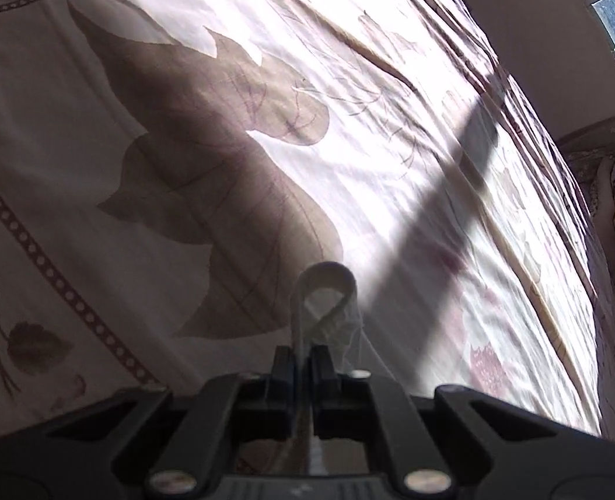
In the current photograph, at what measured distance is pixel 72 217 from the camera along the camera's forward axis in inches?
5.97

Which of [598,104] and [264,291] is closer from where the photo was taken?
[264,291]

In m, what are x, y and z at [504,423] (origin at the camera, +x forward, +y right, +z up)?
(0.079, 0.041, -0.036)

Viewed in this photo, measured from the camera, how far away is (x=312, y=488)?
0.058 meters

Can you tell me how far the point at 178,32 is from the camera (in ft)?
0.753

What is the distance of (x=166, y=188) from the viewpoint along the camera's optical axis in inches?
7.44

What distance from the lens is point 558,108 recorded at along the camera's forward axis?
6.470ft

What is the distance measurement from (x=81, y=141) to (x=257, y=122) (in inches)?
4.50

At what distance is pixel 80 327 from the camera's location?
0.461 feet

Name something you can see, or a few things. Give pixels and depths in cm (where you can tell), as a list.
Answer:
- bedspread [130,132]: 18.5 cm
- ribbed waistband [326,290]

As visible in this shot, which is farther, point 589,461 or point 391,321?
point 391,321

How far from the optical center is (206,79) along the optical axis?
0.233 metres

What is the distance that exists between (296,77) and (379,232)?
12.8 cm

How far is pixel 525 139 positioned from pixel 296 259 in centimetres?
85.6

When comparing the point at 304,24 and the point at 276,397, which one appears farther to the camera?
the point at 304,24

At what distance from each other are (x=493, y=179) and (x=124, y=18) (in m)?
0.515

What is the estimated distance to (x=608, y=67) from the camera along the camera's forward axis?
5.685 ft

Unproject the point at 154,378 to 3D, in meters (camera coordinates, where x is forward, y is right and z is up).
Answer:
(0.154, -0.058, -0.049)
